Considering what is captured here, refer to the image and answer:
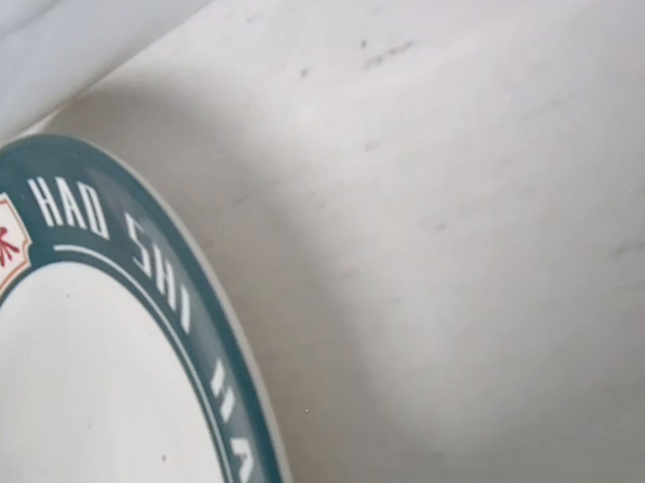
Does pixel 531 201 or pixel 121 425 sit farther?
pixel 121 425

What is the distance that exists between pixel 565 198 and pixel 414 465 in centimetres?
4.0

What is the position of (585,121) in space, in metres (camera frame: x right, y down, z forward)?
(0.031, -0.012, 0.077)

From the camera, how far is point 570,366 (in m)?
0.075

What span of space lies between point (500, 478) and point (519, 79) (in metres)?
0.048

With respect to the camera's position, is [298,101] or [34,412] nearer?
[298,101]

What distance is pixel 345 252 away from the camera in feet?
0.316

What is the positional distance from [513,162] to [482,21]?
1.8cm

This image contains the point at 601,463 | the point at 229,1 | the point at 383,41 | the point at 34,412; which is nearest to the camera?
the point at 601,463

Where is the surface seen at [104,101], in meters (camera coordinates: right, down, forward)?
(-0.053, -0.031, 0.152)

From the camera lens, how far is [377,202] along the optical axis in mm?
94

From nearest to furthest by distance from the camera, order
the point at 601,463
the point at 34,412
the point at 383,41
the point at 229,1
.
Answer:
the point at 601,463 < the point at 383,41 < the point at 229,1 < the point at 34,412

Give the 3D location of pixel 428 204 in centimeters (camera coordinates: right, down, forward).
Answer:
(1.5, -0.4, 8.8)

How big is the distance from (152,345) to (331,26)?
0.064 m

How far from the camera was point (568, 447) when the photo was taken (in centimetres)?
7.4

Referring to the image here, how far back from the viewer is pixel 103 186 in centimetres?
11.6

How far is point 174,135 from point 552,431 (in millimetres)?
91

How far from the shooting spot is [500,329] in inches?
3.18

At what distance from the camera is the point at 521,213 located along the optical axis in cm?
8.0

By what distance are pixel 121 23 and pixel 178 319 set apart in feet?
0.155

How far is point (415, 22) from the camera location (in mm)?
92

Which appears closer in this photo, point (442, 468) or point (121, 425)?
point (442, 468)

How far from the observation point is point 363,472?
0.092m
